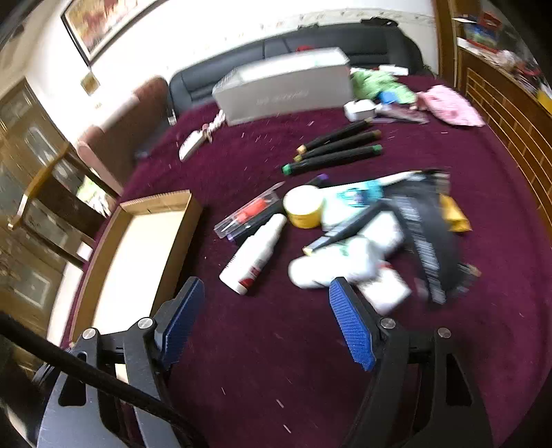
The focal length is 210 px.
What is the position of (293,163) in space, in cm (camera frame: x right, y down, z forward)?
(3.9, -9.0, 28.7)

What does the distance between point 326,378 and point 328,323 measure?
53 millimetres

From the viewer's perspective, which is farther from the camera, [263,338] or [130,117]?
[130,117]

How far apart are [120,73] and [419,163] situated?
2263 millimetres

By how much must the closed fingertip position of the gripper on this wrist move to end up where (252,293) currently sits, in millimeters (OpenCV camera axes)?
(-16, 33, 86)

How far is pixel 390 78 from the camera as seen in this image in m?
0.355

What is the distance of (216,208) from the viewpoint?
0.303 meters

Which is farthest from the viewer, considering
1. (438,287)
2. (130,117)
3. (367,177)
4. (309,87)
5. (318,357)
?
(130,117)

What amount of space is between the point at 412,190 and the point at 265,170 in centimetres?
21.7

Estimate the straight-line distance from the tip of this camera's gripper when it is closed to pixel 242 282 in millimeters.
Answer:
75

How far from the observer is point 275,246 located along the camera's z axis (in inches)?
9.36

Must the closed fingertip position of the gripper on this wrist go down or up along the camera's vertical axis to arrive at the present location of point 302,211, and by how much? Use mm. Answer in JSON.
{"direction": "up", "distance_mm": 52}

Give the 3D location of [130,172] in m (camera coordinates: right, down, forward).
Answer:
(-0.883, -0.355, 1.148)

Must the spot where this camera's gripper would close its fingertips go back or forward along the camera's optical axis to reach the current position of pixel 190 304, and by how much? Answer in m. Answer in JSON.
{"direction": "back", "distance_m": 0.039}

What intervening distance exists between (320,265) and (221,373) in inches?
5.77

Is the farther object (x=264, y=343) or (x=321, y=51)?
(x=321, y=51)

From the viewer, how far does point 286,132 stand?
35.6cm

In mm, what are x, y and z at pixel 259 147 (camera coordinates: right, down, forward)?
(-11, -139, 353)

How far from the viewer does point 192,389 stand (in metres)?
0.169

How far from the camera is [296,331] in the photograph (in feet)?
0.592

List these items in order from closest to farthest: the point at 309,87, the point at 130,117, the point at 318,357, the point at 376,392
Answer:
the point at 376,392
the point at 318,357
the point at 309,87
the point at 130,117

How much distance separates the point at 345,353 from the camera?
0.154 m

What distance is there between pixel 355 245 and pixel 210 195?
24.2cm

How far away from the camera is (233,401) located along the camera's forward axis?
15.2 centimetres

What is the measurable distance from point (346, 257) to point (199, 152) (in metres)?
0.378

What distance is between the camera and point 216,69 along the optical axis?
3.562 ft
